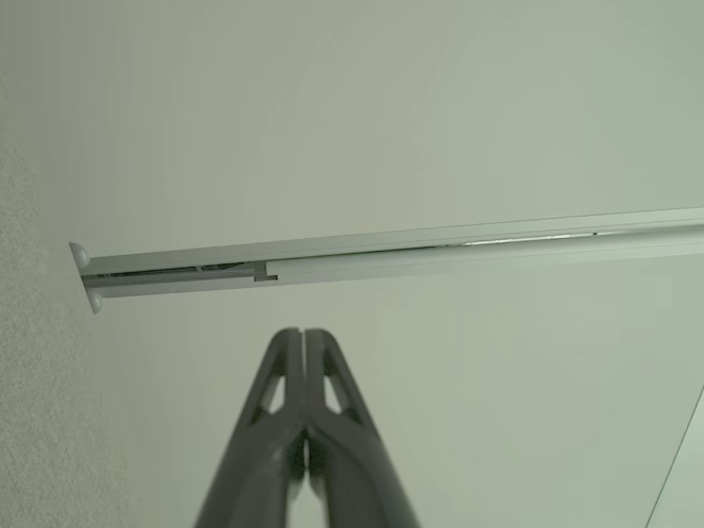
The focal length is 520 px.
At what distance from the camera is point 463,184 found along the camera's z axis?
753mm

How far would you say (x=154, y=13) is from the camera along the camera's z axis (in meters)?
0.60

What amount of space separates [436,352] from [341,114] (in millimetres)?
421

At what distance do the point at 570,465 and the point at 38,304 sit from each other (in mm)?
1059

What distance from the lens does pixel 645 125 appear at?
0.75 m

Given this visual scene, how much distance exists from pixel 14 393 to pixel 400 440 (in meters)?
0.79

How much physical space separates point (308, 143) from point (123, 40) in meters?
0.25

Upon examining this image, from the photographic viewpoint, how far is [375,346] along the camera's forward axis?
853 millimetres

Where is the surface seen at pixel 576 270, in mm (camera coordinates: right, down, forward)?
(355, 11, 843)

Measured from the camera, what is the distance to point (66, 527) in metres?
0.29

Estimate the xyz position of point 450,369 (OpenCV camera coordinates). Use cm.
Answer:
(17.3, 18.1, 89.6)

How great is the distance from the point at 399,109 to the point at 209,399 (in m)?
0.55

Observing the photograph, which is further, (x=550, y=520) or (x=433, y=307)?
(x=550, y=520)

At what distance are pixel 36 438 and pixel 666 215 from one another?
0.86 meters

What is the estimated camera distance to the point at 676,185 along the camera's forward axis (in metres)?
0.80

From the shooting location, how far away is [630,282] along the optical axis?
0.87 metres

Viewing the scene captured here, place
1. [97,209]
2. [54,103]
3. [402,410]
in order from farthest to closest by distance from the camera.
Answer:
[402,410] → [97,209] → [54,103]

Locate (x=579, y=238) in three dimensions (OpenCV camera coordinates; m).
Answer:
(0.348, -0.038, 0.819)

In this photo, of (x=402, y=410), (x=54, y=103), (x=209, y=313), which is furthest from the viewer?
(x=402, y=410)

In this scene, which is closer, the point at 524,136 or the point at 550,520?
the point at 524,136

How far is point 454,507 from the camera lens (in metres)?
1.07

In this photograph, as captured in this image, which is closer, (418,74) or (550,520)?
(418,74)

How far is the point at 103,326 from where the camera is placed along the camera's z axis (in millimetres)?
762
